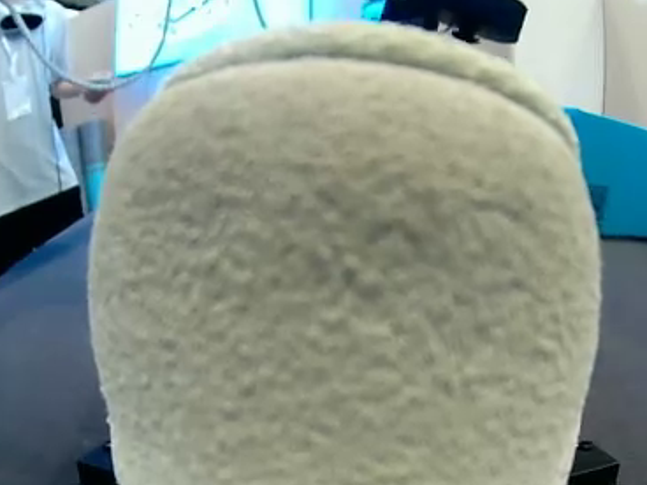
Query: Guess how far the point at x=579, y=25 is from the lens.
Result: 1.38 meters
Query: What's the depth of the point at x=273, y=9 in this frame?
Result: 1.48 meters
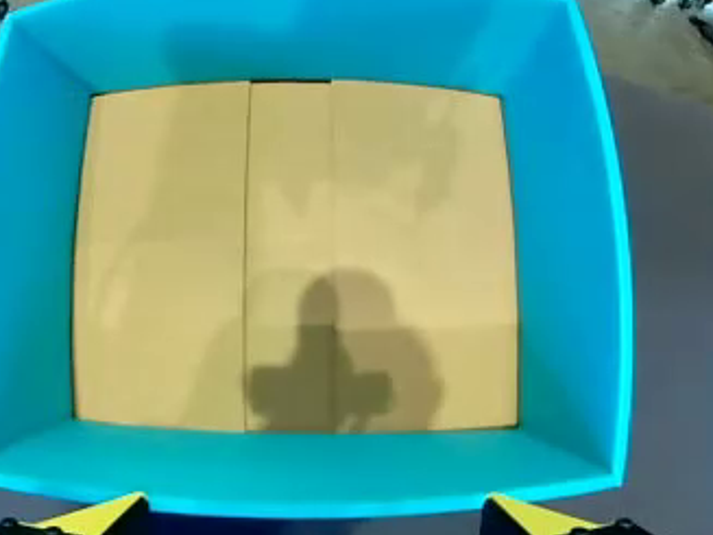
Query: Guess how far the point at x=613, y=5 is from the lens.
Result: 1.39 meters
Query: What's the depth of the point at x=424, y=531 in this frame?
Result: 0.33 meters
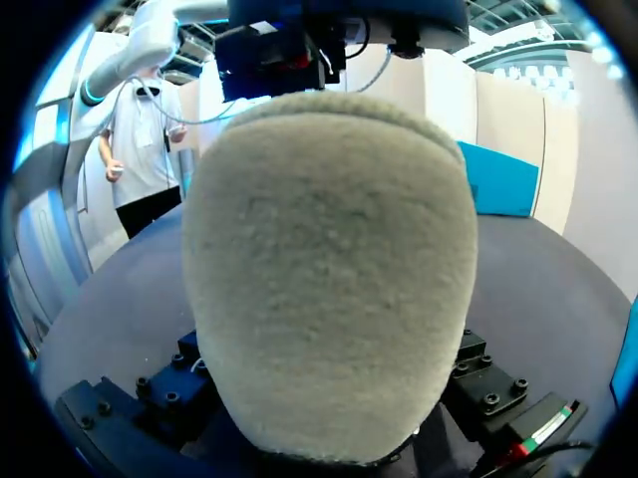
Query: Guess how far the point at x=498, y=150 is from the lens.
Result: 1.45 meters
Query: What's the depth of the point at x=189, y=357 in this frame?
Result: 0.06 meters
